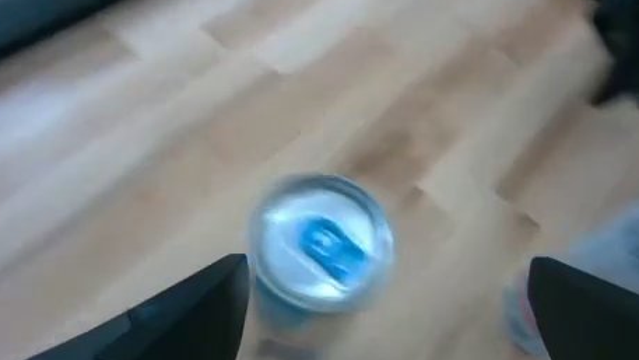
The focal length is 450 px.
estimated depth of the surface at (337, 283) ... 154 millimeters
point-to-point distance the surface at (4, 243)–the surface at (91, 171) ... 64 millimeters
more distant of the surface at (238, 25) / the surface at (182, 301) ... the surface at (238, 25)
